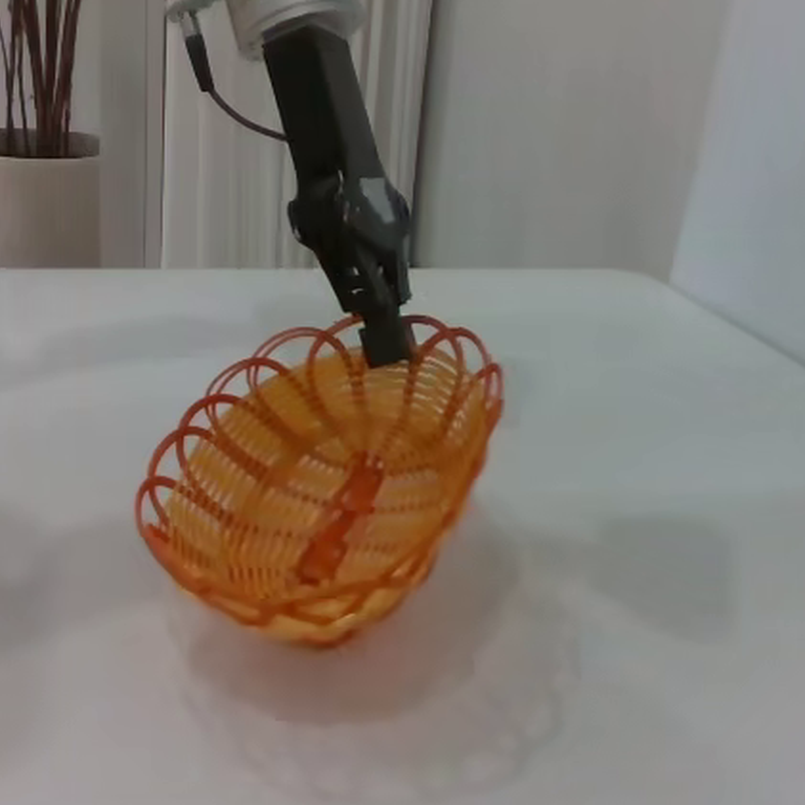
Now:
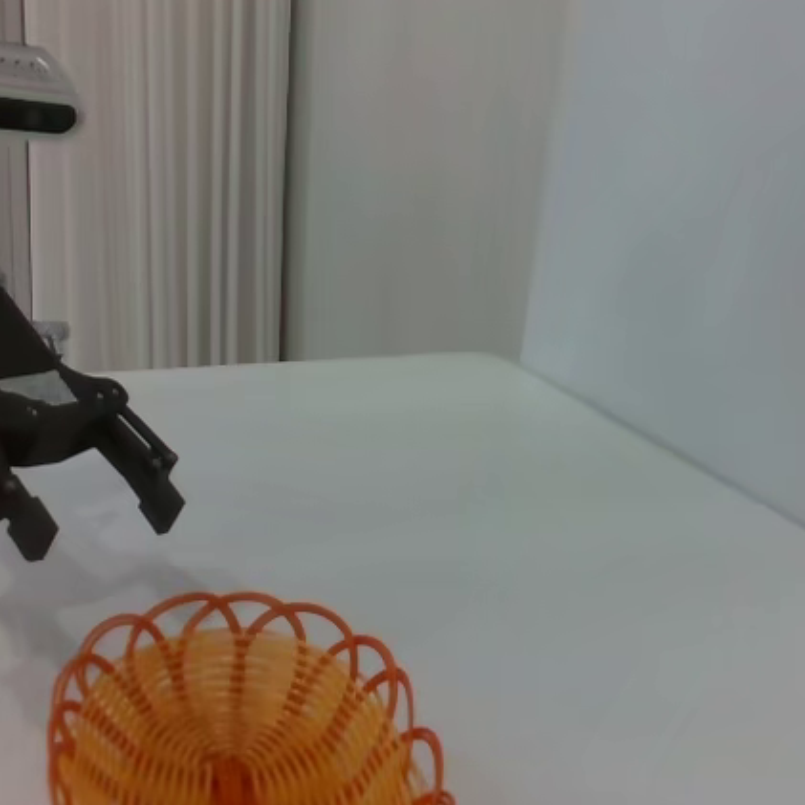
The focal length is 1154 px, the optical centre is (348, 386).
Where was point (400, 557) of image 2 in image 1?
[536, 471]
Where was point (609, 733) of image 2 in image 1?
[760, 669]
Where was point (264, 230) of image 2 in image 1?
[398, 135]
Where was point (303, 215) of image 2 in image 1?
[439, 120]
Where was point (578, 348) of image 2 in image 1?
[733, 267]
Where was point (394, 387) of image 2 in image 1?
[532, 298]
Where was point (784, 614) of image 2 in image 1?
out of view
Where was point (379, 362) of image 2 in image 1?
[516, 272]
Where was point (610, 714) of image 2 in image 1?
[762, 649]
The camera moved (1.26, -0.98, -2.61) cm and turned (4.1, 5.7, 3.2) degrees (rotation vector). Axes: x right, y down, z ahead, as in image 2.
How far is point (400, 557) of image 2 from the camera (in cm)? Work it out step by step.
Same point in image 1: (536, 471)
Lens distortion: small
With the camera's turn undone = (536, 471) rotated by (-4.1, -5.7, -3.2) degrees = (427, 546)
Shift in x = 427 - 400 = 27 px
Pixels from centre = 427 - 348 = 79 px
Depth = (focal length * move right - pixels from centre * move ahead) / shift = (1154 * 1.26 - 79 * (-2.61)) / 27 = (1454.04 - (-206.19)) / 27 = 1660.23 / 27 = 61.5 cm
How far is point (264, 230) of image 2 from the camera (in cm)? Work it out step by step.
Same point in image 1: (398, 135)
Lens distortion: small
With the camera's turn undone = (398, 135) rotated by (-4.1, -5.7, -3.2) degrees = (272, 221)
Shift in y = 221 - 230 = -9 px, too small to triangulate
Depth by eye ≈ 165.3 cm
